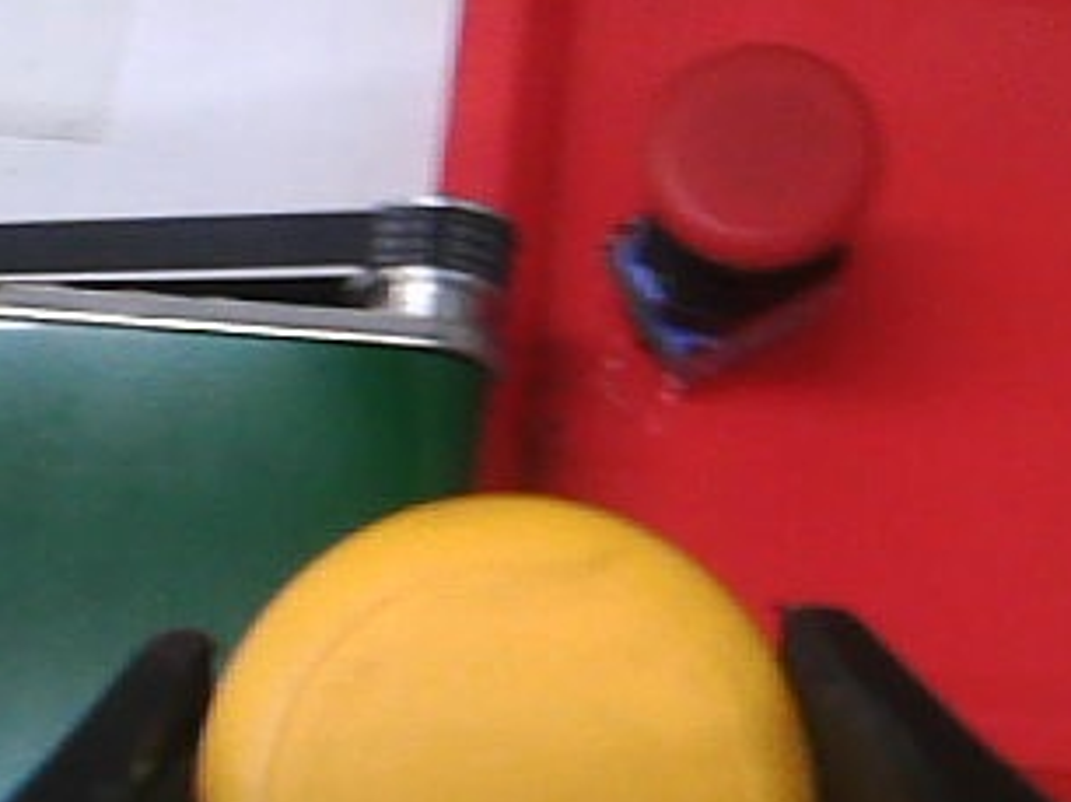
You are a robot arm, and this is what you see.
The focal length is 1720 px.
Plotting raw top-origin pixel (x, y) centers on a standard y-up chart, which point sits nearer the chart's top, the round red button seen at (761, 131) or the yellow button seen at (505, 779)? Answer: The yellow button.
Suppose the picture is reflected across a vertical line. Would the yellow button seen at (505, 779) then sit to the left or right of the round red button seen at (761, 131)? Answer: Right.
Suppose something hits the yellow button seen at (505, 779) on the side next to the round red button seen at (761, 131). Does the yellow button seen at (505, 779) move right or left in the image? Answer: Left.
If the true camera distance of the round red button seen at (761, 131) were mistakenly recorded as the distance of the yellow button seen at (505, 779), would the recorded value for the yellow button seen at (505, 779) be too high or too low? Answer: Too high.
